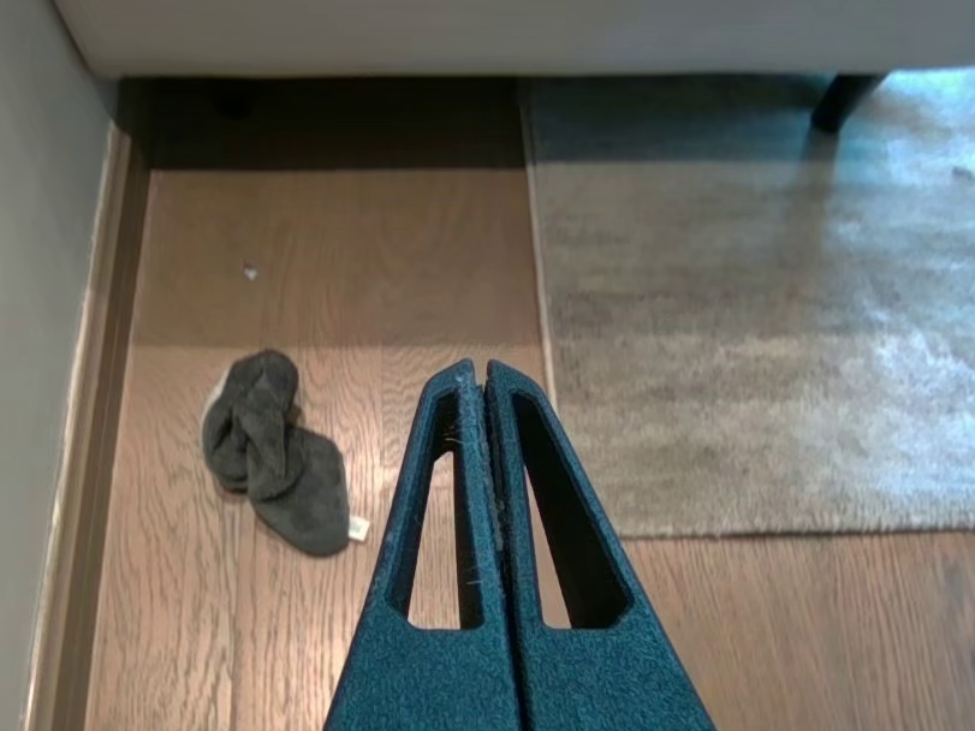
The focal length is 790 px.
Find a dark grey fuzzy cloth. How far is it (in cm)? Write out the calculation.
Position in the image: (275, 462)
Opposite edges: (228, 372), (323, 554)
Span in pixels = √((323 − 228)² + (554 − 372)²) = 205 px
Physical span ≈ 17.6 cm
Distance = focal length × physical span / span in pixels = 790 × 17.6 / 205 = 67.8 cm
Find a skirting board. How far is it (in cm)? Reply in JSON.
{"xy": [72, 578], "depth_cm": 62.7}
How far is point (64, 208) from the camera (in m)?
0.64
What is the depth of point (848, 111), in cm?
83.5
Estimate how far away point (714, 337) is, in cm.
76.1
